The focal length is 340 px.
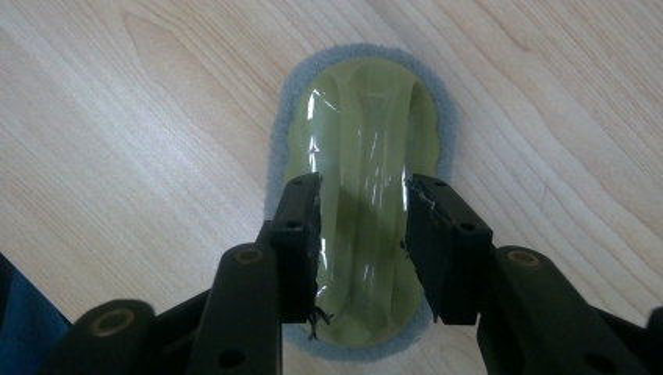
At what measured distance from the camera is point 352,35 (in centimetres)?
16.4

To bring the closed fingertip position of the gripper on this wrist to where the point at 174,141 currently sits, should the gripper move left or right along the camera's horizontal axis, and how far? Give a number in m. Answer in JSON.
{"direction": "left", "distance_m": 0.085}

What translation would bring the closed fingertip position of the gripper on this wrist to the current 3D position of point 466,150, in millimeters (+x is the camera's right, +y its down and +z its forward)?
(58, -24, 55)

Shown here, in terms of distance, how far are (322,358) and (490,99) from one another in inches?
6.01

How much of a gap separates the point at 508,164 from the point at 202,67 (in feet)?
0.516

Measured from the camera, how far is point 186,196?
0.166m

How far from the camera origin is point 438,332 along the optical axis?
0.557 ft

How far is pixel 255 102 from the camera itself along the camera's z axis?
0.165m

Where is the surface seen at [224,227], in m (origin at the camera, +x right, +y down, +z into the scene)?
(-0.052, 0.020, 0.167)

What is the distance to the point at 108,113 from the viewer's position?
164mm

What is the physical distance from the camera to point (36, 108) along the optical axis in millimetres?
164

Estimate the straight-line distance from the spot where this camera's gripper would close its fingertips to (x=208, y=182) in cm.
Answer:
8.7

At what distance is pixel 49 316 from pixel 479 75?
0.943ft

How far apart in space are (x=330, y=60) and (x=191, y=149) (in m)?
0.080

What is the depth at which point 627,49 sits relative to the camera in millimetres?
166

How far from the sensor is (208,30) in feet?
0.534

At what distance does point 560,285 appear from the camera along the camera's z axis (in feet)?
0.201

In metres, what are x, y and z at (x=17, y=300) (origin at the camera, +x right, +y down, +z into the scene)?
(-0.192, 0.070, 0.208)

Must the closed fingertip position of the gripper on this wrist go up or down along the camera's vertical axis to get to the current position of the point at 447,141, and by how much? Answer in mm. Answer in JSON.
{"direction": "up", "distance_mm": 29}

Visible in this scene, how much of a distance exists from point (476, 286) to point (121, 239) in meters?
0.163

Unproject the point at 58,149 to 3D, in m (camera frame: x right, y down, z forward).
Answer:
(-0.133, -0.019, 0.165)

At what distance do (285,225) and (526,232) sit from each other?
143 mm
